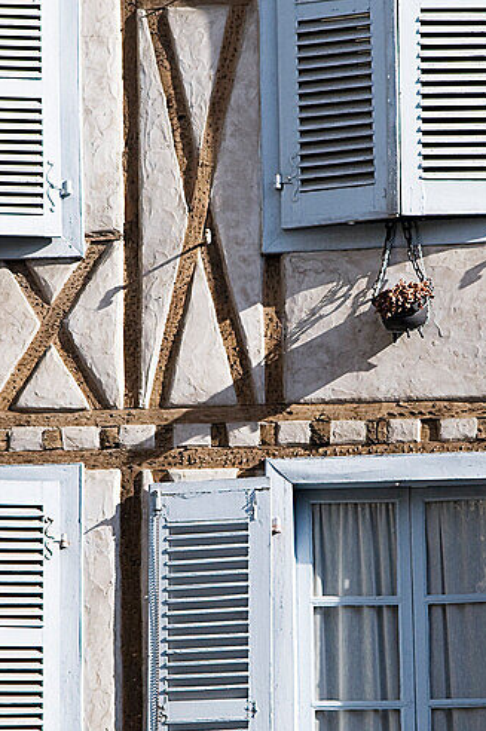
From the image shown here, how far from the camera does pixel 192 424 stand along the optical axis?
1594cm

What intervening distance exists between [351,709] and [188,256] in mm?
1812

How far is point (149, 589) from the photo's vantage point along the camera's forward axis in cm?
1569

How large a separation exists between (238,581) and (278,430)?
61 centimetres

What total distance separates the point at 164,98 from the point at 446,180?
116 cm

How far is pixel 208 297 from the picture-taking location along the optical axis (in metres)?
16.1

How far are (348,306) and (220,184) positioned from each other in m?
0.69

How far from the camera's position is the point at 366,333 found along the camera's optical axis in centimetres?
1598

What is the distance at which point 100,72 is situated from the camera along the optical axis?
16.4m

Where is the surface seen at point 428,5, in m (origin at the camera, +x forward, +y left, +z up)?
(16.11, -0.69, 1.34)

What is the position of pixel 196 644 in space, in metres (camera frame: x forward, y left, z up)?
(15.56, 0.17, -1.00)

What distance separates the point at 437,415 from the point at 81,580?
144cm

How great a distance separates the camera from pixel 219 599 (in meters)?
15.6

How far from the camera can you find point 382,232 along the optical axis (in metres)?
16.1

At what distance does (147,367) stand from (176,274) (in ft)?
1.24

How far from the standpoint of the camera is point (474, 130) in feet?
52.5

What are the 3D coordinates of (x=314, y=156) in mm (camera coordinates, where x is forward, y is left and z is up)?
(16104, -265, 777)

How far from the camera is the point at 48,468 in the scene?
52.0 feet
